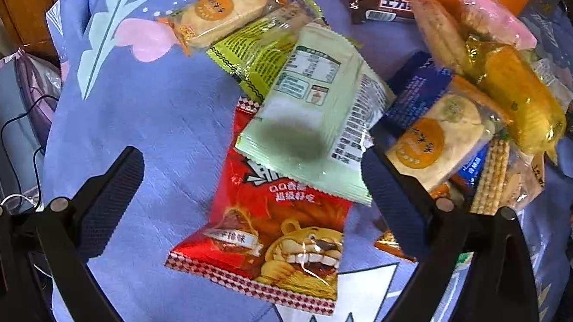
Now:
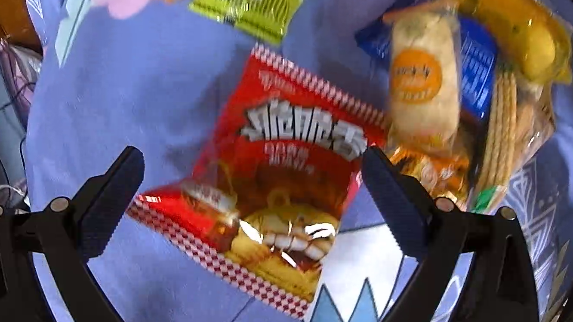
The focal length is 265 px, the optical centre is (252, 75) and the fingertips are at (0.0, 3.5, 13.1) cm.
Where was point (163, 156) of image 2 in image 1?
[185, 203]
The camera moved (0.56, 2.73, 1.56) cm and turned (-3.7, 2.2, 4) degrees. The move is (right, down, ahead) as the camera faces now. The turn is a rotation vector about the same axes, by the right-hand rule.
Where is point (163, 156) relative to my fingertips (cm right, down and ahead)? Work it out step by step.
Match in image 1: (185, 203)
Lens distortion: too large to triangulate
Depth by eye ~ 13.9 cm
Right of the camera ~ -5.0 cm
Down from the camera ~ 4.6 cm
Offset = (right, down, depth) - fingertips = (-5.0, 4.6, 13.9) - (0.0, 3.5, 13.1) = (-5.0, 1.1, 0.8) cm
If I closed now, would that point be between the fingertips? maybe
